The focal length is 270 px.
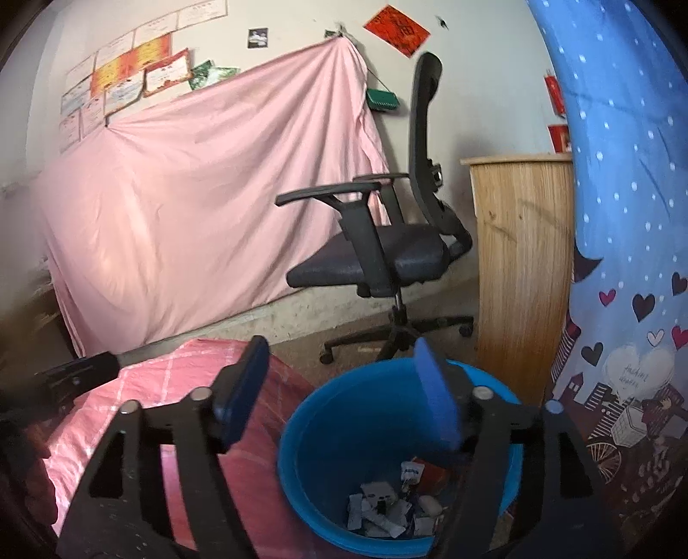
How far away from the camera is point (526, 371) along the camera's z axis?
508mm

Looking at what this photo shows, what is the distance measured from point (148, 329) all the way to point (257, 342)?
1.35 metres

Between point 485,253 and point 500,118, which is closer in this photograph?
point 485,253

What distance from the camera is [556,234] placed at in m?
0.37

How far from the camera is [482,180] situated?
52.4cm

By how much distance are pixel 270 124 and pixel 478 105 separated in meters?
1.20

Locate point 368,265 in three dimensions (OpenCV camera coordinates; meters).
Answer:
(0.060, -0.018, 0.566)

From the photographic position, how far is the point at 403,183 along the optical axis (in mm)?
1184

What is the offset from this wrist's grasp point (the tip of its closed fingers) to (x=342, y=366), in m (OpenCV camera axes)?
(0.010, 0.338, 0.905)

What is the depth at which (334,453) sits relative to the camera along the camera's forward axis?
0.997ft

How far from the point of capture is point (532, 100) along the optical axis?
124.6cm

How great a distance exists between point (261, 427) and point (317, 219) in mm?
976

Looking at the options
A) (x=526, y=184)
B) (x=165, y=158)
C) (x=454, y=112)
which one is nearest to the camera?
(x=526, y=184)

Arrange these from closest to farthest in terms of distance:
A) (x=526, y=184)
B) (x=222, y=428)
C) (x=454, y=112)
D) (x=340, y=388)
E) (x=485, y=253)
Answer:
(x=222, y=428) < (x=340, y=388) < (x=526, y=184) < (x=485, y=253) < (x=454, y=112)

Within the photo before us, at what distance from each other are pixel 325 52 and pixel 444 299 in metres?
1.40

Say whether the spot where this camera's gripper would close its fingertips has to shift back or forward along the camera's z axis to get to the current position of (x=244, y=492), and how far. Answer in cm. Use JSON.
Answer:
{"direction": "forward", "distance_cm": 2.4}

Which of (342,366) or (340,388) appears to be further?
(342,366)

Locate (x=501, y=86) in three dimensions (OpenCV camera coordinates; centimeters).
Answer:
(107.2, -125.3, 117.8)

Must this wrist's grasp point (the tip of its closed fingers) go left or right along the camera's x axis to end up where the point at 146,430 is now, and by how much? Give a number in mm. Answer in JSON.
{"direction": "left", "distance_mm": 62}

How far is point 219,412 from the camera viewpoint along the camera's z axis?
66 mm

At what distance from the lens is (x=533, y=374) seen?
0.49m

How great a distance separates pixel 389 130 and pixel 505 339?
41.14 inches

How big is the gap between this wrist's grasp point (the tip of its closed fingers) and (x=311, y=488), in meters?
0.22

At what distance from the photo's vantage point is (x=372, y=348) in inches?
43.18

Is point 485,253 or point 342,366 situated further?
point 342,366

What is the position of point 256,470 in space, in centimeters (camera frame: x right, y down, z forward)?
(-7.7, 18.1, 18.4)

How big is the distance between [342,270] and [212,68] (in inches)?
45.94
